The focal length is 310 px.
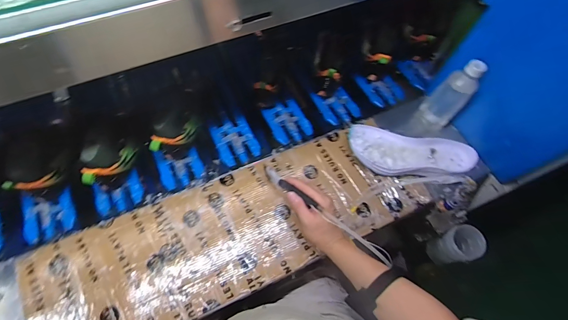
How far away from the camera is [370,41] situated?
870 mm

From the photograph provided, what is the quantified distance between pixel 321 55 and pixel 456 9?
1.031 feet

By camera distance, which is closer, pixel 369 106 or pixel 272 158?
pixel 272 158

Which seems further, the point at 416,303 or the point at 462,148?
the point at 462,148

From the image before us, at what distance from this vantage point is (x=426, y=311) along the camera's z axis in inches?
19.21

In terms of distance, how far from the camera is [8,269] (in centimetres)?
53.8

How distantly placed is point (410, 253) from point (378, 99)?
87.6 cm

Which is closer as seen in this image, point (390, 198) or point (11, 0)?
point (11, 0)

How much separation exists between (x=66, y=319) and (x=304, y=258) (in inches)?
17.01

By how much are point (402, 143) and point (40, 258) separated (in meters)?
0.771

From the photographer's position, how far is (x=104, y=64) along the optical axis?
829 mm

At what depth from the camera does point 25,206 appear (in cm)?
63.1

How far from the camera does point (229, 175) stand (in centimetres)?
67.0

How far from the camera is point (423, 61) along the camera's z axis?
0.937 meters

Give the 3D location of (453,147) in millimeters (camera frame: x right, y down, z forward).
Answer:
(371, -27, 715)

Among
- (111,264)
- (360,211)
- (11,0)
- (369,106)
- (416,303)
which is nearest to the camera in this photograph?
(11,0)

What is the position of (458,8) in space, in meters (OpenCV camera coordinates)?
(0.392, -0.340, 0.734)

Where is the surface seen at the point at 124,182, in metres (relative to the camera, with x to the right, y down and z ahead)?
(-0.350, 0.050, 0.669)

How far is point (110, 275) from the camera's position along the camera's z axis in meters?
0.556

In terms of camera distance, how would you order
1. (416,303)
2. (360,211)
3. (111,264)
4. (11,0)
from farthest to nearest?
(360,211) > (111,264) > (416,303) > (11,0)

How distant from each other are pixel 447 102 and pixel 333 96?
271mm

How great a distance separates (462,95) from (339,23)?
0.384m

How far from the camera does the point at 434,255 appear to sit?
81.5 centimetres
